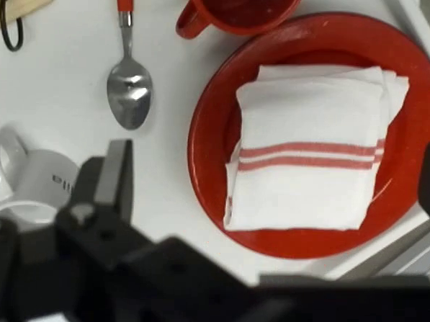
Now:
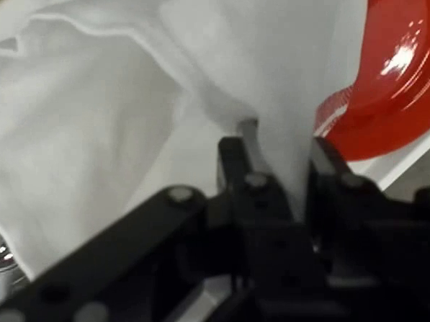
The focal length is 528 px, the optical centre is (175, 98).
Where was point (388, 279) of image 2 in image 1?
on the gripper
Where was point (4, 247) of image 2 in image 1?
out of view
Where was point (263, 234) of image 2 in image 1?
on the gripper
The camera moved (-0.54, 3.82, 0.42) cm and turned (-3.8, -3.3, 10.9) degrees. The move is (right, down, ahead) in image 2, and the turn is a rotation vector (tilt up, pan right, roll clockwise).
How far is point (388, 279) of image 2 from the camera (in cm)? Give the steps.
Match in image 1: it moves with the camera, so can't triangulate
Depth ≈ 9.6 cm
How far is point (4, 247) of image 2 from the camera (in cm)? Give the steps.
Match in image 1: out of view, so can't triangulate
Depth ≈ 54.2 cm
